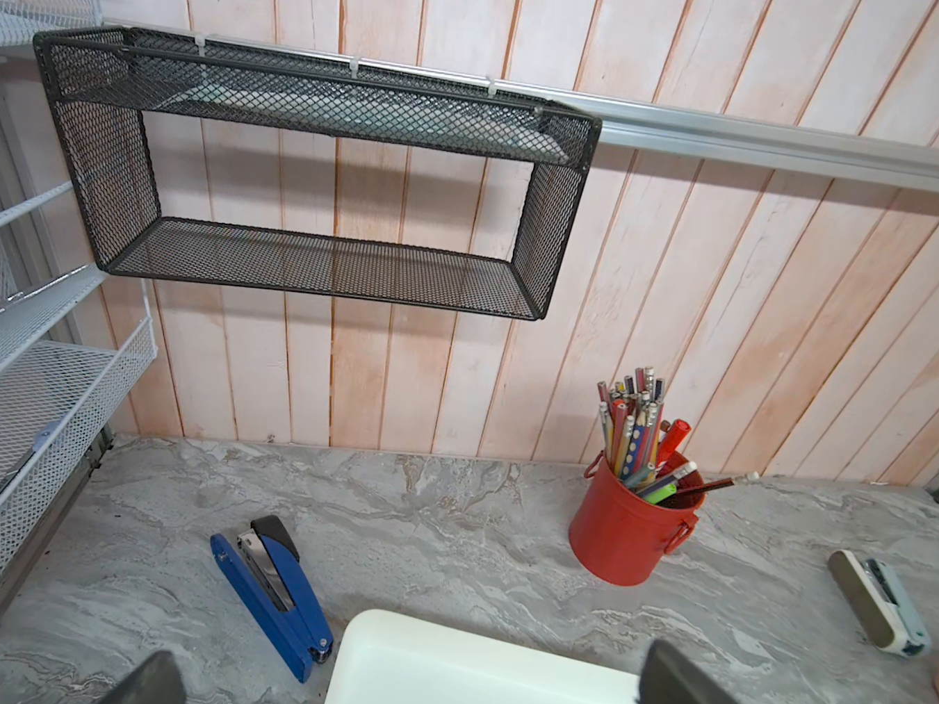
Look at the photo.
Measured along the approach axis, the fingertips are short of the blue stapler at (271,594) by 23.3 cm.
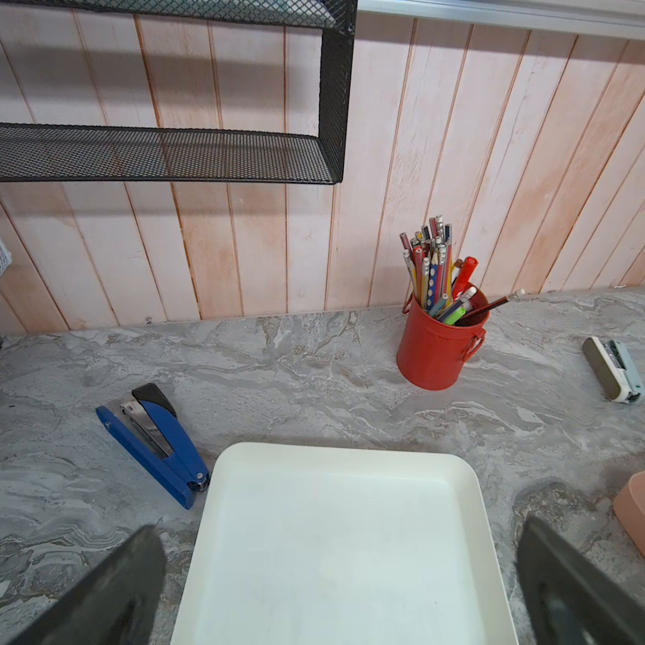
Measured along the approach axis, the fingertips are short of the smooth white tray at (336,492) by 20.6 cm.
